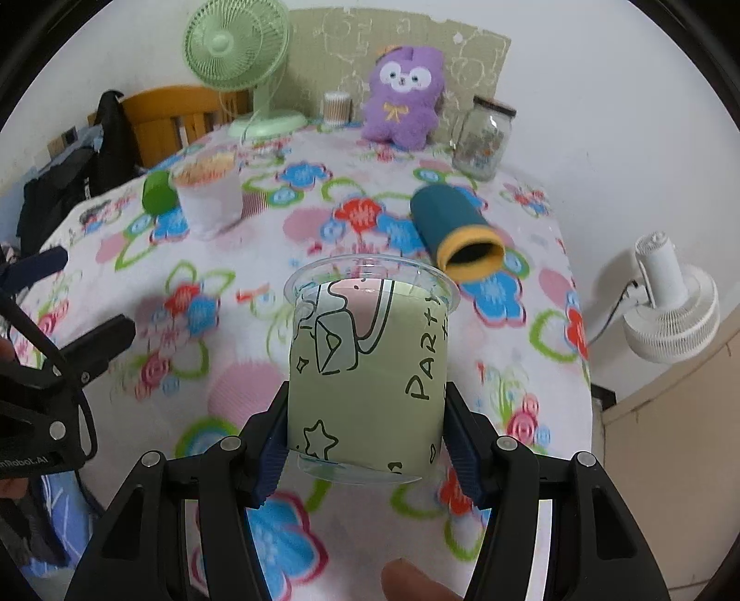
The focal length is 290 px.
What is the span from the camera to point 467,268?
10.51 inches

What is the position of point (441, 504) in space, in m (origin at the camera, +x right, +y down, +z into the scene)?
(0.047, 0.121, 0.149)

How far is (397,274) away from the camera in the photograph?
0.096 metres

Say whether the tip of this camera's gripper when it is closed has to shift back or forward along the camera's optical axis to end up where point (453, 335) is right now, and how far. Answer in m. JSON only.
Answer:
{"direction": "forward", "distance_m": 0.097}

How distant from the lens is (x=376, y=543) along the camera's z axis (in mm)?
132

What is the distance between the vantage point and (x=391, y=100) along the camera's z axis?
0.389 m

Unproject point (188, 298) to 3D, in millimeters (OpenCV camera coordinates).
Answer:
(-161, -15, 218)

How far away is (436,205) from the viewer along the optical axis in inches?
10.08

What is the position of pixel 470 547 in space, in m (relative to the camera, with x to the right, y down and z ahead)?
(0.067, 0.151, 0.130)

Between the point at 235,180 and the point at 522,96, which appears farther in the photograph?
the point at 522,96

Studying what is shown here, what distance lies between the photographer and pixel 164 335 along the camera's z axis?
19.3 cm

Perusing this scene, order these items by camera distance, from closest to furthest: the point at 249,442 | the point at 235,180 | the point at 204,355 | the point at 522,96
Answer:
the point at 249,442, the point at 204,355, the point at 235,180, the point at 522,96

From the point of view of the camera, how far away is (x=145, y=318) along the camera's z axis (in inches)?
7.84

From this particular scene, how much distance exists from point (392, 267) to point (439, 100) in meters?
0.549

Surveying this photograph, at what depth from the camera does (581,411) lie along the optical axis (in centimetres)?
19.4

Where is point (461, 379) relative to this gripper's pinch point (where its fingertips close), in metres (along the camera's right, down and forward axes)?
(0.070, 0.012, 0.074)

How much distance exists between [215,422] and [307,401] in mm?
124

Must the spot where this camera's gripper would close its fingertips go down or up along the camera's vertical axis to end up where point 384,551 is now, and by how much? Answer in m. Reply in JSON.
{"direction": "down", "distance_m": 0.107}

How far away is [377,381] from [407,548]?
135 millimetres

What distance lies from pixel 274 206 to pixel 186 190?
11.3 centimetres

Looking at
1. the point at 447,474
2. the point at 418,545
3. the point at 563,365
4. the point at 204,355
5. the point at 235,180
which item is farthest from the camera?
the point at 235,180

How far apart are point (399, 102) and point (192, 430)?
53.0cm

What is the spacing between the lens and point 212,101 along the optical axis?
0.496 metres

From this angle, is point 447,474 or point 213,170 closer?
point 447,474

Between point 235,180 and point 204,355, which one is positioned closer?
point 204,355

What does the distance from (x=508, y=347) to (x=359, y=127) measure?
1.748 feet

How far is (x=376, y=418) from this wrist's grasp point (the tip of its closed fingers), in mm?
52
